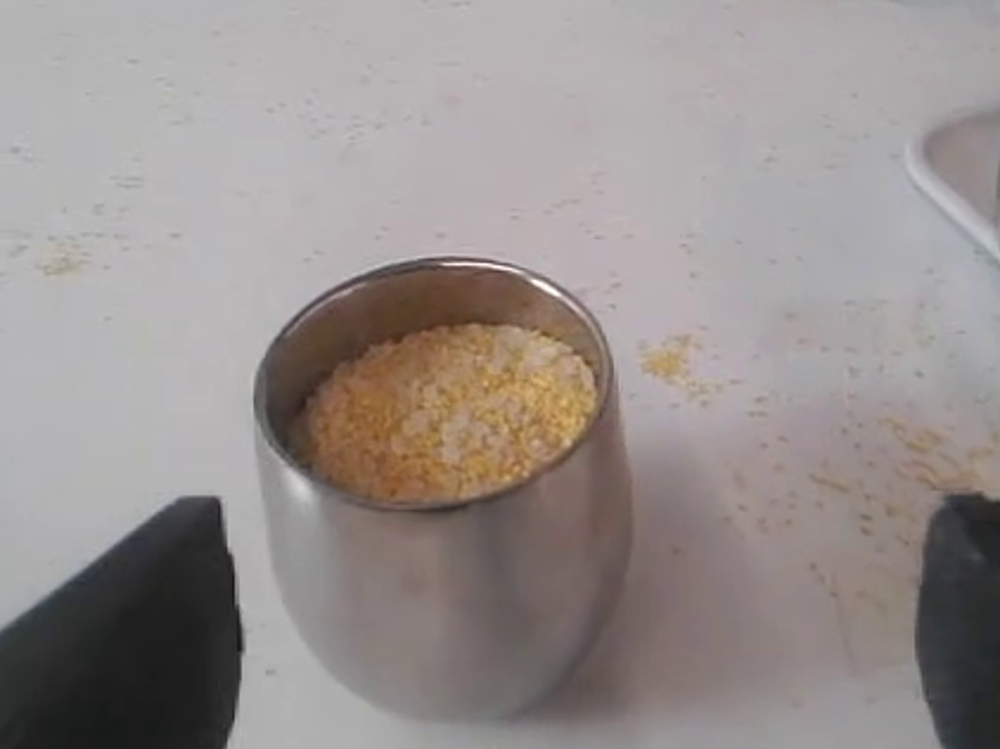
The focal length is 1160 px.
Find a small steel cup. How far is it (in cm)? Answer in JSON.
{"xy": [451, 610], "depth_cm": 20.3}
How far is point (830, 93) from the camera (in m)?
0.44
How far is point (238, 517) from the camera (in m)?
0.28
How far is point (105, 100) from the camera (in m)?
0.44
